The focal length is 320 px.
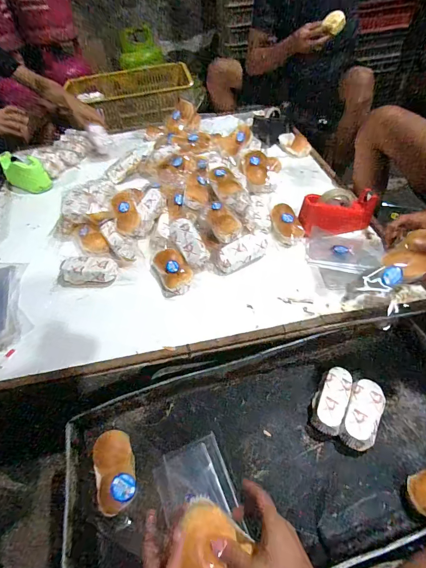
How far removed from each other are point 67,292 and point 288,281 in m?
0.554

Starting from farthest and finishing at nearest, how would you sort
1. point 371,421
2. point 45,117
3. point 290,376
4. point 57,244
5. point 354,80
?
point 45,117 → point 354,80 → point 57,244 → point 290,376 → point 371,421

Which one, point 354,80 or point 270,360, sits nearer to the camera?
point 270,360

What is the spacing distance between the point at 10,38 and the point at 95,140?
444 mm

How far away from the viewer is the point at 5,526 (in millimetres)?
735

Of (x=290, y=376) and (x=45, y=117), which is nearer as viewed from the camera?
(x=290, y=376)

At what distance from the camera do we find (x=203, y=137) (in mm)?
1152

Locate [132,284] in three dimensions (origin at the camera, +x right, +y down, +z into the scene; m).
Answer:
(-0.205, 0.001, 0.808)

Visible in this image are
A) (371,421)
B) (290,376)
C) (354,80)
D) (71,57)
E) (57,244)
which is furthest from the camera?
(71,57)

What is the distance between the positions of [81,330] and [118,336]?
0.087 m

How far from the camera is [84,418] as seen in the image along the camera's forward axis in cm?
67.7

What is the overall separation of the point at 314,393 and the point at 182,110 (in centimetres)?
109.5

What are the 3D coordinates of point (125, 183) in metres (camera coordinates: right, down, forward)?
(-0.295, -0.337, 1.065)

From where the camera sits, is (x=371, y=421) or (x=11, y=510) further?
(x=11, y=510)

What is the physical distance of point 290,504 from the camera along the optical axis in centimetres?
58.5

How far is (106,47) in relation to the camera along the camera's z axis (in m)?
1.814

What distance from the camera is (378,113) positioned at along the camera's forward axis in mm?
946

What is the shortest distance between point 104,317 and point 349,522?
2.048ft

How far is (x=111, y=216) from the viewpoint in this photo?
0.871 meters

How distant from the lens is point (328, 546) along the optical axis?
1.779 ft

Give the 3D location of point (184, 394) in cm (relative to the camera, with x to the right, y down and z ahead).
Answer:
(-6.4, 24.9, 72.4)

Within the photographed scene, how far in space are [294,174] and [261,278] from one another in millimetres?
475

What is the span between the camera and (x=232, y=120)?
144.3cm
